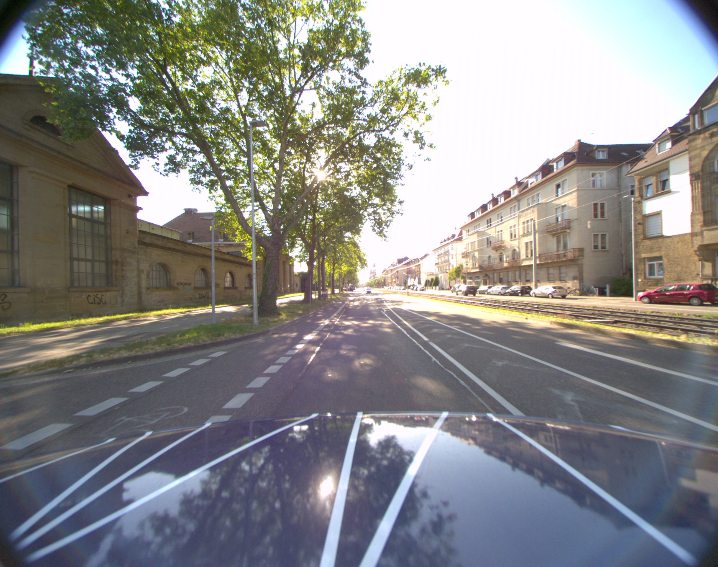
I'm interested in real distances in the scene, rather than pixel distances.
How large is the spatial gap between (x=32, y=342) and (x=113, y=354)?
4.23 meters

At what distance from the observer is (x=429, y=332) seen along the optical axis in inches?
372

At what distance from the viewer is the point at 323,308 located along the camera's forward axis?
937 inches

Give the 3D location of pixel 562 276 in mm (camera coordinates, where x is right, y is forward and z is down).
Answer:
(26034, 32431, -1312)

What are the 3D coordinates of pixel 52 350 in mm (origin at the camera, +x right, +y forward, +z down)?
(-8316, 6812, 1745)

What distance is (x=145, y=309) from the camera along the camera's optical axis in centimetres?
1701

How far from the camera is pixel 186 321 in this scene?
12.5 metres

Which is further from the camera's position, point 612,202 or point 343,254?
point 343,254

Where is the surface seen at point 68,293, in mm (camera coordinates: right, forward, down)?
(-14393, 12434, 351)

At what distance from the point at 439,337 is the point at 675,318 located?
40.4 feet

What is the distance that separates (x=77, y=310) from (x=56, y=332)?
16.2 feet

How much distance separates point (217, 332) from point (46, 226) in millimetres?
10445

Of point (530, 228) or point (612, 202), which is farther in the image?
point (530, 228)

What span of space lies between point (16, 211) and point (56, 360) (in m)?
10.4

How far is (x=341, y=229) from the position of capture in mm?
39818

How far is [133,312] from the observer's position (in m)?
15.8

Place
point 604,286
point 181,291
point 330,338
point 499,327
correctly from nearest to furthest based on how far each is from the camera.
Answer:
point 330,338 → point 499,327 → point 181,291 → point 604,286

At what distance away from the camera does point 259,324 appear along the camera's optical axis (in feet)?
39.4

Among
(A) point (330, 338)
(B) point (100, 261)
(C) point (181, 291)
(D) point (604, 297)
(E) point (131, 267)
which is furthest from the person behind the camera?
(D) point (604, 297)

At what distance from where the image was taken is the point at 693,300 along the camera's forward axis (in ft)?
54.0

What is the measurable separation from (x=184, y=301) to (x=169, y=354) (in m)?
17.5

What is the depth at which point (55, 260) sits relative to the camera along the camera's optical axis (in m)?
11.9

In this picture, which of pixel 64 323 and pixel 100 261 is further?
pixel 100 261
